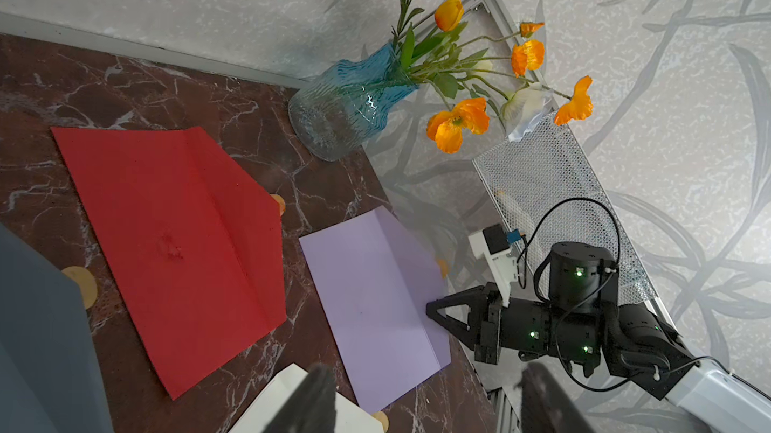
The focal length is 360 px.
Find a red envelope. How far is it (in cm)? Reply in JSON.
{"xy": [184, 220], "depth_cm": 34.8}
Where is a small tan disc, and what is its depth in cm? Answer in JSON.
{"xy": [80, 274], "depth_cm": 21.0}
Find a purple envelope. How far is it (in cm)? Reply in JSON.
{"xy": [374, 271], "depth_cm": 59.6}
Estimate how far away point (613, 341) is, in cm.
39.7
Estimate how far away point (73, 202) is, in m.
0.278
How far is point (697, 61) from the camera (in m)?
0.665
